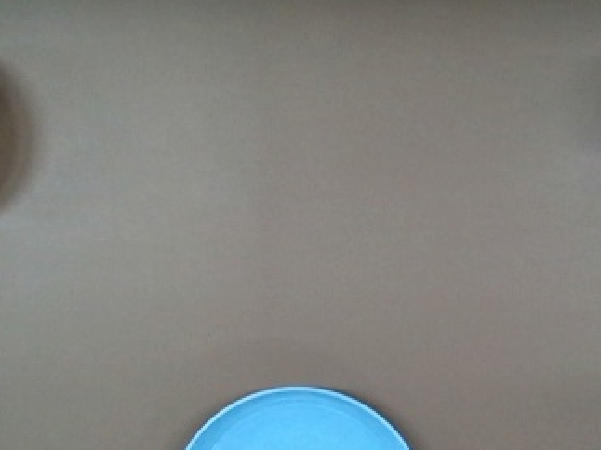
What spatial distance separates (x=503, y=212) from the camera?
553 mm

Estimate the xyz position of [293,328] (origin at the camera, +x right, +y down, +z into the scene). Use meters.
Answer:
(-0.005, 0.081, 0.565)

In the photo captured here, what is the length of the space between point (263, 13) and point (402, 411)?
1.078ft

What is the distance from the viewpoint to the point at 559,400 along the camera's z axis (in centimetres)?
54.3

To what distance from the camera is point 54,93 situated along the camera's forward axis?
58.9cm

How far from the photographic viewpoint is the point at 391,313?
21.97 inches

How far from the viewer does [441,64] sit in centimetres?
56.2

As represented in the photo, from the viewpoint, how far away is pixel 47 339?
582 millimetres

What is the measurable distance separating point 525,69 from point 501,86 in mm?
23

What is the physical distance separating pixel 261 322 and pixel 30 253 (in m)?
0.190

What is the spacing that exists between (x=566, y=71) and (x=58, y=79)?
0.394 metres

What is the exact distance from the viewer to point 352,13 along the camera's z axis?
0.570m

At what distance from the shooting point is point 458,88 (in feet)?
1.839

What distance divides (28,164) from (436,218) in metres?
0.321

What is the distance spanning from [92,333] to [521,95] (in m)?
0.385

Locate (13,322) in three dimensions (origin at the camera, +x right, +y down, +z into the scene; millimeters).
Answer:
(-225, 78, 585)

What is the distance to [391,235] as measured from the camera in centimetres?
56.1

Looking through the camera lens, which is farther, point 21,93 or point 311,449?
point 21,93

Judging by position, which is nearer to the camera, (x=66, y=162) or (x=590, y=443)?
(x=590, y=443)

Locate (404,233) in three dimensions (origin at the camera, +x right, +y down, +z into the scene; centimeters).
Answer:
(8.2, 0.7, 56.0)
